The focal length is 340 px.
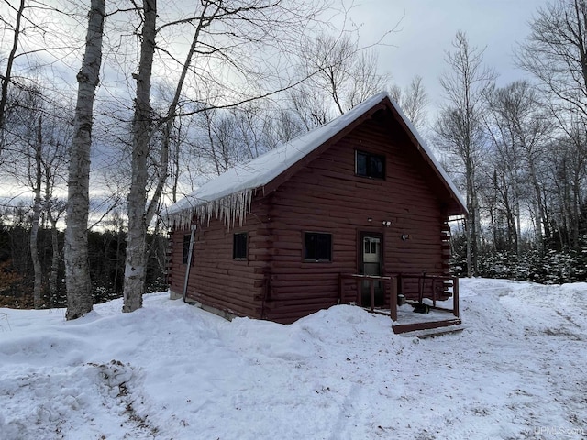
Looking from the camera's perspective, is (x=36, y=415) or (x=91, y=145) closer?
(x=36, y=415)

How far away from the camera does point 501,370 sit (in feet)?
18.9

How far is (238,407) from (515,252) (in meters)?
25.4

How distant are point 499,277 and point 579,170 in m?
9.11

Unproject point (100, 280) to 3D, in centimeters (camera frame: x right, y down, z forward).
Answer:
(-1379, 429, 2456)

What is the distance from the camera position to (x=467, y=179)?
72.0 ft

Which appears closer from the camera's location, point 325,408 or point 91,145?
point 325,408

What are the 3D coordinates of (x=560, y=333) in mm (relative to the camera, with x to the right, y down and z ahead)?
(6752, 2861, 8688)

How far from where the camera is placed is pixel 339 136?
8156mm

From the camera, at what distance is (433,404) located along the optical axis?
4367 mm

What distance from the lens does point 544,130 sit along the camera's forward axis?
21469 mm

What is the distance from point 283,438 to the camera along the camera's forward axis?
3.30 metres

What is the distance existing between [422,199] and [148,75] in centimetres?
829

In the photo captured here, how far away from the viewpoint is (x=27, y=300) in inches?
700

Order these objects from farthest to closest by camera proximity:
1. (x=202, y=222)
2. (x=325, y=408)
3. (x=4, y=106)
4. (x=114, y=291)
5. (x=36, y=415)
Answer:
(x=114, y=291) > (x=202, y=222) > (x=4, y=106) > (x=325, y=408) > (x=36, y=415)

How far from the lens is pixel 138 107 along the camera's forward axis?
6043mm

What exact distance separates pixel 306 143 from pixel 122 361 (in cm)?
583

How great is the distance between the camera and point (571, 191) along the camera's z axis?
2652 cm

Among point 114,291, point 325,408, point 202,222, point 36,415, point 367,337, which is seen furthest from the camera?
point 114,291

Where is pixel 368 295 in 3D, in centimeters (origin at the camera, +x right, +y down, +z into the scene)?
(206, 208, 946)

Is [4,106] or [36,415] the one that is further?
[4,106]

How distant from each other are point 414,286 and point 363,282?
79.8 inches

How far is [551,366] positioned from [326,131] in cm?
629
